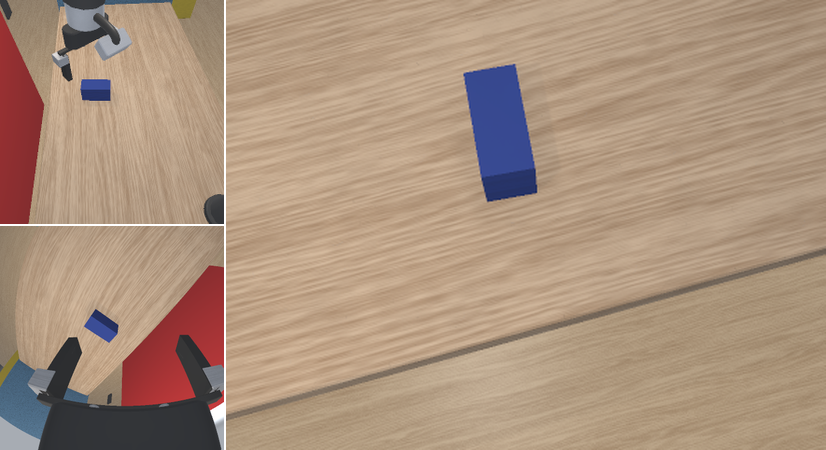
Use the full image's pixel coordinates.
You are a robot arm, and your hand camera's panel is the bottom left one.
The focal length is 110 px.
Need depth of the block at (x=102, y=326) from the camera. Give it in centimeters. roughly 34.8 centimeters
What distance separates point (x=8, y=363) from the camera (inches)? roughly 58.0 inches
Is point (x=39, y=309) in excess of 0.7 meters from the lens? no
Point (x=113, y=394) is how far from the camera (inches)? roughly 101.1 inches
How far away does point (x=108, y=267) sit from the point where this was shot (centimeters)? roughly 29.5 centimeters
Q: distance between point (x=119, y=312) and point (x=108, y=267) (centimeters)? roughly 15.9 centimeters
